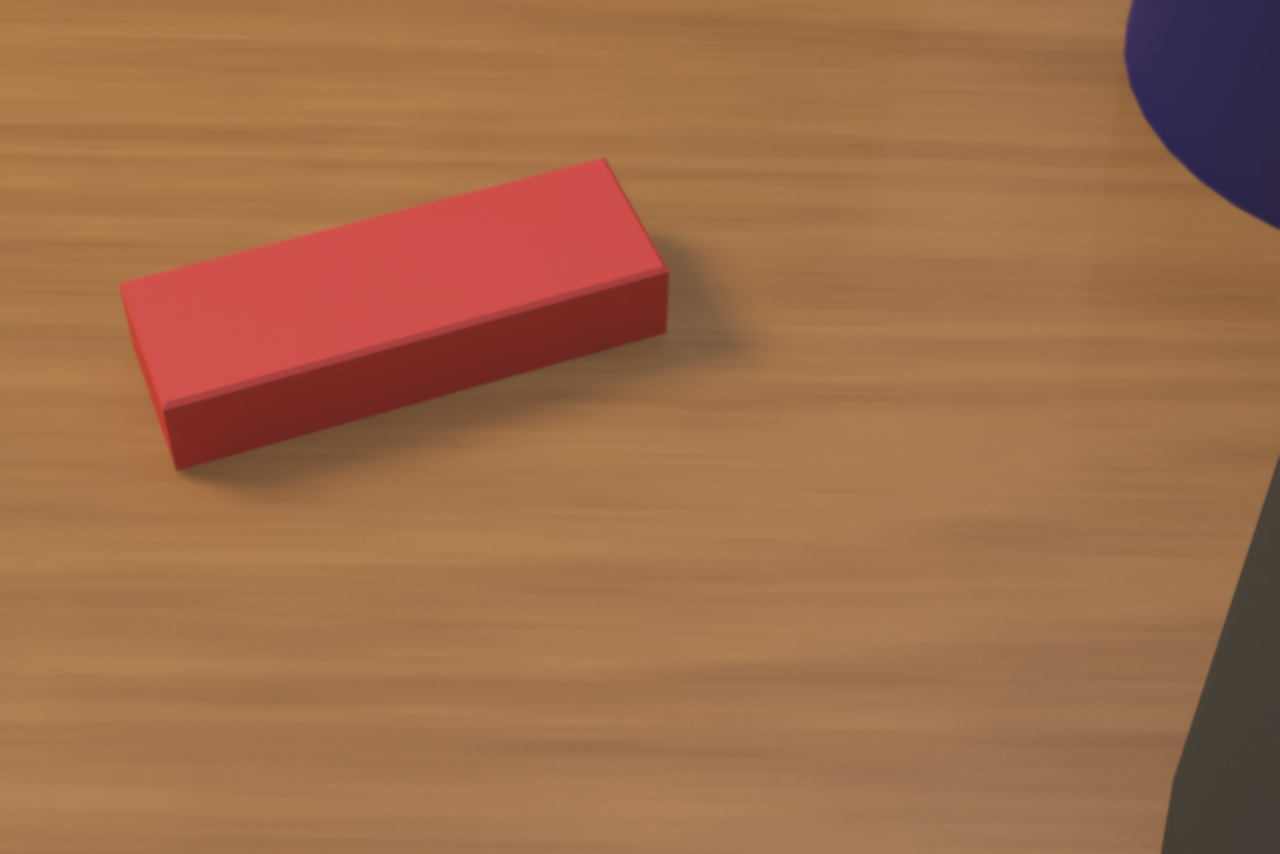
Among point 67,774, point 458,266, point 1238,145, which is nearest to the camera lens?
point 67,774

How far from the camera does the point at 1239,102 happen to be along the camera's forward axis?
387 millimetres

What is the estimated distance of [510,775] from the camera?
1.055 ft

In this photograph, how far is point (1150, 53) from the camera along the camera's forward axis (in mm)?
408

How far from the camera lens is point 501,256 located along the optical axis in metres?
0.366

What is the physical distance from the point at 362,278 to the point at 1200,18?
5.91 inches

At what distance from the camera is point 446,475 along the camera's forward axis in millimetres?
357

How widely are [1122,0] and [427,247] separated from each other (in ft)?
0.510

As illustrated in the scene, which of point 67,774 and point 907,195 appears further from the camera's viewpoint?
point 907,195

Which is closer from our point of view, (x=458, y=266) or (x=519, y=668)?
(x=519, y=668)

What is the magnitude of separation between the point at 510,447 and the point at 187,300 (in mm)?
56

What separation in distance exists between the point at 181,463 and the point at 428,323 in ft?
0.146

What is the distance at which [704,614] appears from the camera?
1.117ft

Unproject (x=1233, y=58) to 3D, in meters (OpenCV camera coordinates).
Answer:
(0.101, -0.063, 0.383)

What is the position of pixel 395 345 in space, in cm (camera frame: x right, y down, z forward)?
(-3.8, -1.3, 35.3)

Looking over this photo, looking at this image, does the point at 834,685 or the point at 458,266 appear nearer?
the point at 834,685

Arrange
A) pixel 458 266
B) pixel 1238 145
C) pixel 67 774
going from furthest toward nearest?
pixel 1238 145 → pixel 458 266 → pixel 67 774

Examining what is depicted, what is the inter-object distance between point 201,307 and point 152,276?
0.036ft

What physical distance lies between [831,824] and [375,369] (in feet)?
0.334

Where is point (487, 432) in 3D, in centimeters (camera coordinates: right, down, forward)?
(-2.5, 0.1, 36.3)

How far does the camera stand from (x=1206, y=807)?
282 mm

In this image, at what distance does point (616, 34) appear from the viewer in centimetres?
42.7

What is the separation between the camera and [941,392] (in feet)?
1.215
